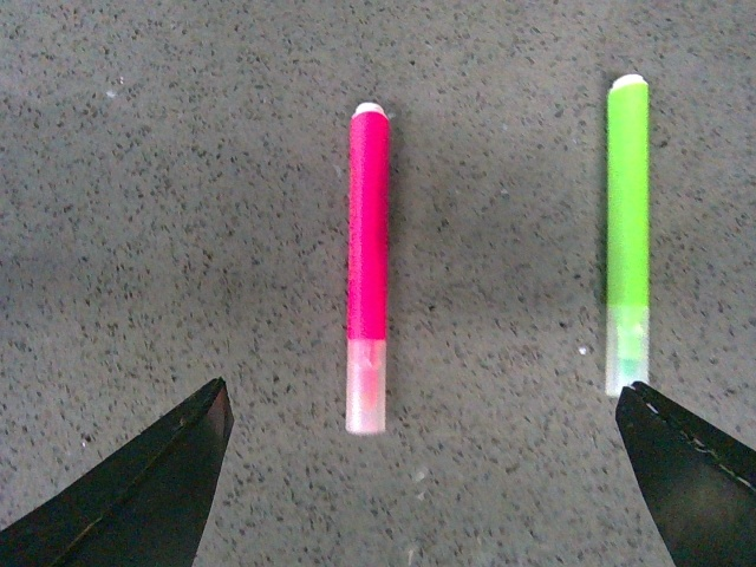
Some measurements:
The lateral and vertical move bringing the gripper in line with the green marker at (629, 93) is 9.1 cm right and 4.4 cm up.
To grasp the pink pen at (369, 132), the jaws have to slide left.
The TCP, moving up or down in the tool frame to center on the pink pen at (369, 132), needs to go 3.1 cm up.
